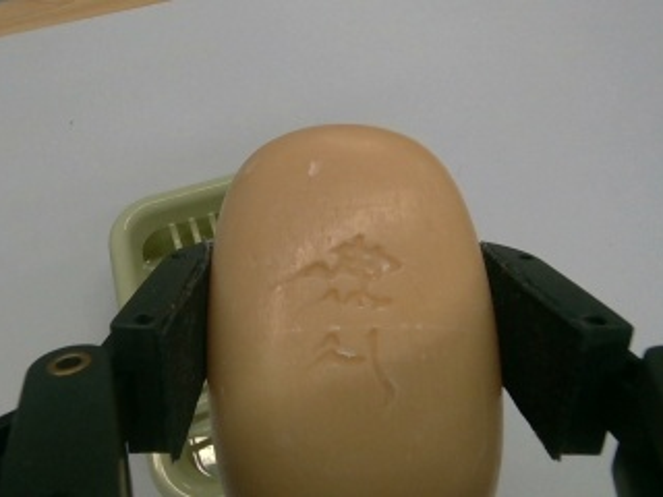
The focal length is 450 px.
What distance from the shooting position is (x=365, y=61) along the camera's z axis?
27.9 cm

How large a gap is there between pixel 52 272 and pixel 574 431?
20.8 cm

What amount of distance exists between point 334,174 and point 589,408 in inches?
2.22

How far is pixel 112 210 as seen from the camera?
0.215 metres

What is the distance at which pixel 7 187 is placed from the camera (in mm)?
216

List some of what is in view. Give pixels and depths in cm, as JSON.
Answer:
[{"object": "pale green soap dish", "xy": [160, 222], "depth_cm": 18.6}]

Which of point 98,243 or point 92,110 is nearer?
point 98,243

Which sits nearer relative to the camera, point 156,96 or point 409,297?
point 409,297

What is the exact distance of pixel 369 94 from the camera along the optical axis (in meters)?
0.266

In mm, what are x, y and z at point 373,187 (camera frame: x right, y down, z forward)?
(8, -11, 85)

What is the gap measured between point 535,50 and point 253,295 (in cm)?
29.3

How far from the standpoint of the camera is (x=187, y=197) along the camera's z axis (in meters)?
0.185

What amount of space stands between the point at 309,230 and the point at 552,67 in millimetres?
275

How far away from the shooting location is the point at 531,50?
0.295 meters

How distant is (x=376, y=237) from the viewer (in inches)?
3.18

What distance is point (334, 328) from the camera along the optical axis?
2.95 inches

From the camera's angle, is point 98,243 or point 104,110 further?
point 104,110

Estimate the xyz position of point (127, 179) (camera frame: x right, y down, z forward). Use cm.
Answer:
(-10.5, -3.6, 22.4)
